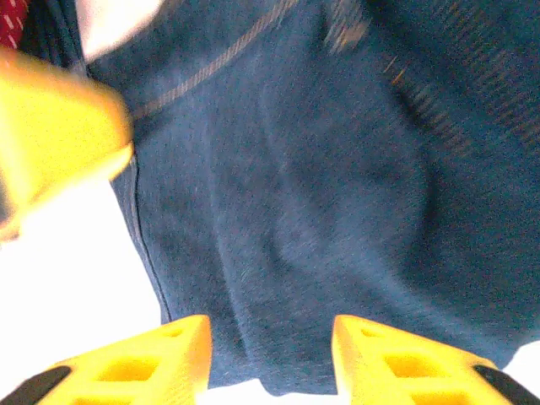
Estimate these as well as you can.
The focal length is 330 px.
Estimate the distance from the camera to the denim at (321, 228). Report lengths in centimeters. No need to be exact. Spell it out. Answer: Fifteen centimetres.
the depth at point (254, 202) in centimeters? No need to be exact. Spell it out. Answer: Sixteen centimetres.
